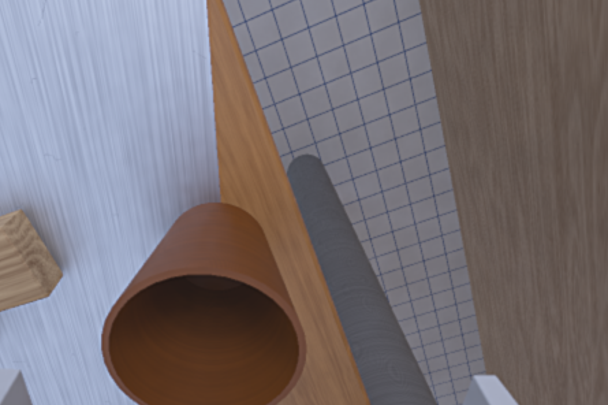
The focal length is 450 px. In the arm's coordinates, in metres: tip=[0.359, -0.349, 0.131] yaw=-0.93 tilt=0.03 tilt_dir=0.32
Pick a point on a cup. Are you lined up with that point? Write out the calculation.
Cup: at (206, 323)
Where the gripper would land: (246, 184)
Gap right in the picture: about -0.021 m
Gap up in the picture: about -0.069 m
Picture right, in the arm's axes = (cos(yaw), sin(yaw)) = (cos(-0.93), sin(-0.93)) = (0.598, -0.802)
Picture up, in the arm's axes = (-sin(yaw), cos(yaw)) = (0.802, 0.598)
Move = gap right * picture right + gap up * picture up = -0.021 * (0.598, -0.802) + (-0.069) * (0.802, 0.598) = (-0.068, -0.024) m
Target = tip + move = (0.359, -0.349) + (-0.068, -0.024) = (0.291, -0.373) m
Length of the move = sqrt((-0.068)^2 + (-0.024)^2) = 0.072 m
Lined up (within 0.02 m)? 0.072 >= 0.02, so no
